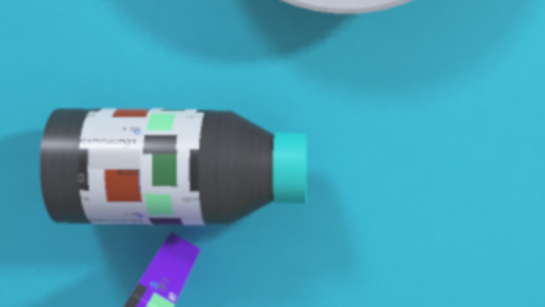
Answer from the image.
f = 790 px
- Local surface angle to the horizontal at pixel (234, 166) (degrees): 31
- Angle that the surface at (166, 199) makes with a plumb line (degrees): 69
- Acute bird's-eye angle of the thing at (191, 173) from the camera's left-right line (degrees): 0
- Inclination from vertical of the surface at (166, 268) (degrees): 0
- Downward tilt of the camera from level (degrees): 78
